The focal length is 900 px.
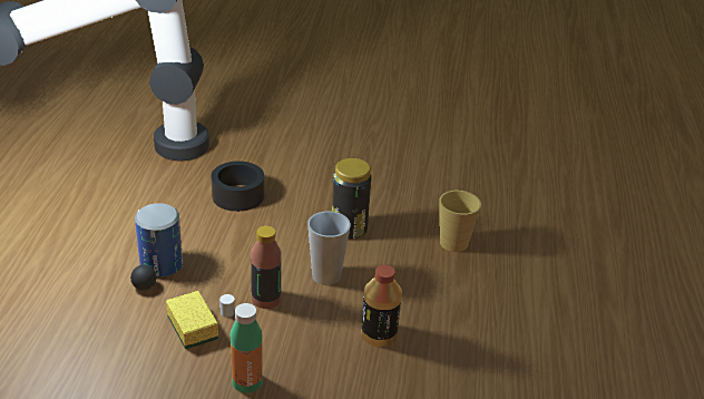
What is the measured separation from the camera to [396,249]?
5.419ft

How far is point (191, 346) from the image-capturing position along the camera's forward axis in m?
1.417

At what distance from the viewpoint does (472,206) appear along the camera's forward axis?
5.404 ft

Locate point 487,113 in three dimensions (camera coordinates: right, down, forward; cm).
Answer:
(30.9, -19.7, 207.7)

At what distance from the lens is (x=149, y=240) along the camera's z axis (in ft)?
4.925

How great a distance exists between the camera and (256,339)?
1.297 metres

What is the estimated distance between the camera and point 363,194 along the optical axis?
5.289ft

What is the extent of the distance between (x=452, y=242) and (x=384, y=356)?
11.82 inches

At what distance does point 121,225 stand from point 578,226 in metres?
0.862

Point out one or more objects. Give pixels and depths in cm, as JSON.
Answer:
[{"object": "bottle", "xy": [381, 308], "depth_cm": 139.6}, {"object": "can", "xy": [159, 239], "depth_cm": 150.0}, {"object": "cup", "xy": [328, 246], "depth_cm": 149.9}, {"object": "sponge", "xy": [192, 320], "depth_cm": 142.0}]

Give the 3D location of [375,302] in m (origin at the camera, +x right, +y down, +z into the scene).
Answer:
(0.037, 0.159, 1.393)

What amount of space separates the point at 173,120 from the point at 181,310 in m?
0.516

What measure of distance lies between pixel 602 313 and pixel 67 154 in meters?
1.093

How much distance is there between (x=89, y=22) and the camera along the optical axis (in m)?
1.678

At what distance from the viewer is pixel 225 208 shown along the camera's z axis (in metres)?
1.721
